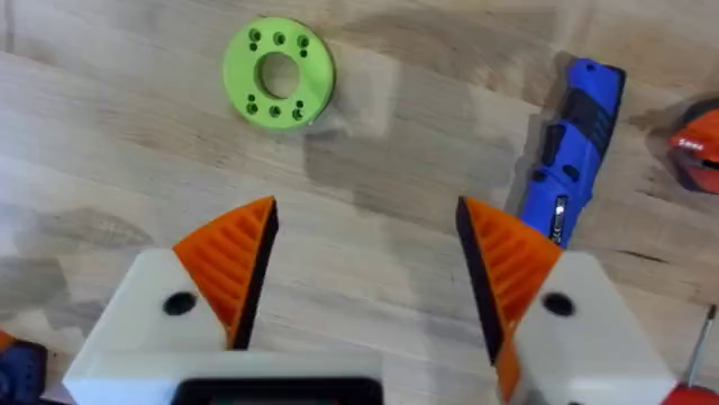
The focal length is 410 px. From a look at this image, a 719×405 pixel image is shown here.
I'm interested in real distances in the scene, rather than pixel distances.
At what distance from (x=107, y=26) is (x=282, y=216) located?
0.705ft

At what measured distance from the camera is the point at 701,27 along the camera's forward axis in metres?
0.341

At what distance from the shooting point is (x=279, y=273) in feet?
1.337

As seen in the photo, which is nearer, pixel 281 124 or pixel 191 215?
pixel 281 124

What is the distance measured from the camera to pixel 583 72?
0.325 metres

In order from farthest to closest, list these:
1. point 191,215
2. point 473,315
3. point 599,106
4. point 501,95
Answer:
1. point 473,315
2. point 191,215
3. point 501,95
4. point 599,106

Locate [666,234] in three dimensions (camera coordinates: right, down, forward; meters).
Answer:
(0.293, 0.037, 0.398)

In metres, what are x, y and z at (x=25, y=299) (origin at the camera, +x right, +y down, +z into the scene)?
(-0.344, 0.105, 0.415)

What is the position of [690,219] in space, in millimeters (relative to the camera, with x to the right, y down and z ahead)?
(312, 23, 394)

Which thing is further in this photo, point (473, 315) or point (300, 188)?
point (473, 315)

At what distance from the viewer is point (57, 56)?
1.132 ft

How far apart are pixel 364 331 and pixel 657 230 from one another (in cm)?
30.5

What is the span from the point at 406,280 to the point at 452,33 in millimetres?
233

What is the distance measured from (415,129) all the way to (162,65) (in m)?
0.223

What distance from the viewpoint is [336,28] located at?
340mm

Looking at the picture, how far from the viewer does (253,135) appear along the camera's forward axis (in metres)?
0.366

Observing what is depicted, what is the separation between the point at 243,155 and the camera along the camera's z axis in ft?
1.220

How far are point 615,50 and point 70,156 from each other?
0.486m

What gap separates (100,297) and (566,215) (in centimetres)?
45.2

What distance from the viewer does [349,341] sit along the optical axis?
0.432m

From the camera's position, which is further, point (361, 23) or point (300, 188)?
point (300, 188)

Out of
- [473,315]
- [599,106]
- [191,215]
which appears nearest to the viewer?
[599,106]

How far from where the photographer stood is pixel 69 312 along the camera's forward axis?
42.0 centimetres
